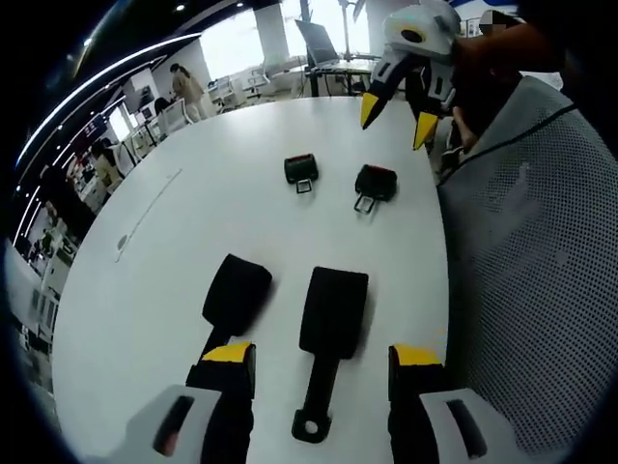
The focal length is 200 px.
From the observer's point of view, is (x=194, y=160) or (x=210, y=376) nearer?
(x=210, y=376)

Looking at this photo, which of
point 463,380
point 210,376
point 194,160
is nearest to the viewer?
point 210,376

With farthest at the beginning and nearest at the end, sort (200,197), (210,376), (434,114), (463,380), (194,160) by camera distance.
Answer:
(194,160) → (200,197) → (434,114) → (463,380) → (210,376)

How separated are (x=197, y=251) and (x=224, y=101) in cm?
408.3

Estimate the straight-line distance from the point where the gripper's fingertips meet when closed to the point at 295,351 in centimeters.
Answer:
7.1

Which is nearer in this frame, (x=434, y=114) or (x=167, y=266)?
(x=434, y=114)

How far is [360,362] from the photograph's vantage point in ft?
0.52

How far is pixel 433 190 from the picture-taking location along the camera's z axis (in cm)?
26.2

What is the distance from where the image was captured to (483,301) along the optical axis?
0.459 ft

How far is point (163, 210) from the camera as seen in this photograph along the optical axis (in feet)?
1.06

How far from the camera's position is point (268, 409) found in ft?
0.46

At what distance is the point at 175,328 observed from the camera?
18.9cm

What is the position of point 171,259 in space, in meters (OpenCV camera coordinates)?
(-0.219, 0.019, 0.248)

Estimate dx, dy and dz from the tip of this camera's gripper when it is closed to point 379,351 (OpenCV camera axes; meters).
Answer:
(0.051, 0.036, 0.046)

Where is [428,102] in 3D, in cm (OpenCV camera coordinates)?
(12.3, -16.0, 16.2)

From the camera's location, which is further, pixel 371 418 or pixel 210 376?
pixel 371 418

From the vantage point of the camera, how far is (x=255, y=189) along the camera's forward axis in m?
0.30

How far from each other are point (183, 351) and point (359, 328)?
19.5 centimetres

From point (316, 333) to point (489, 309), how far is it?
15.6 centimetres

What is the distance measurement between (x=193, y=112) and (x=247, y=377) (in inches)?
129.72

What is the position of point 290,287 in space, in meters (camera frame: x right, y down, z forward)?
(-0.029, 0.042, 0.207)

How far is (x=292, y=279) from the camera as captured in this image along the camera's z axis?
212 millimetres

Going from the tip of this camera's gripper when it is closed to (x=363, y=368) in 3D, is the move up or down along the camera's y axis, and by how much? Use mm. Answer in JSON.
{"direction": "down", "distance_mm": 49}

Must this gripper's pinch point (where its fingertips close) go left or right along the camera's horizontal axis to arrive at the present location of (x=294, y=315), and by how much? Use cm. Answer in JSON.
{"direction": "left", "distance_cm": 2.7}

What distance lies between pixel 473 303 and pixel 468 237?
0.248 feet

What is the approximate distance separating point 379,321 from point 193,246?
0.26 m

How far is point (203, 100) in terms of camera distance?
7.034ft
